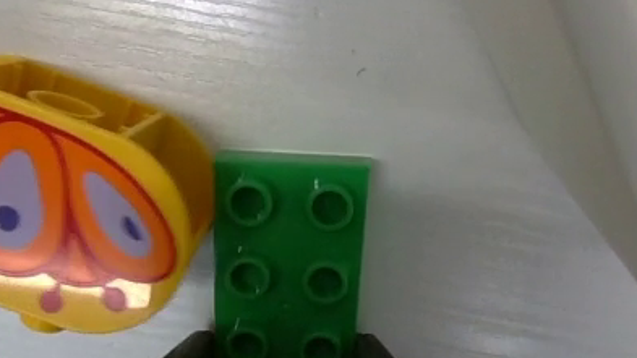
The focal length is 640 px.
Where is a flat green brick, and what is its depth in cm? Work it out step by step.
Position in the image: (290, 256)
Opposite edges: (214, 287), (358, 295)
Size in pixels = √((358 − 214)² + (295 − 287)²) = 144 px
True size ≈ 3.1 cm
Distance from the camera = focal length × true size ÷ size in pixels = 640 × 3.1 ÷ 144 = 13.8 cm
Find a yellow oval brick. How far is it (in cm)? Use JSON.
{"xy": [4, 200], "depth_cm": 10.5}
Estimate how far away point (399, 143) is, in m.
0.132
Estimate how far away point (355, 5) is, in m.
0.123
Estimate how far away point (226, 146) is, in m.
0.133
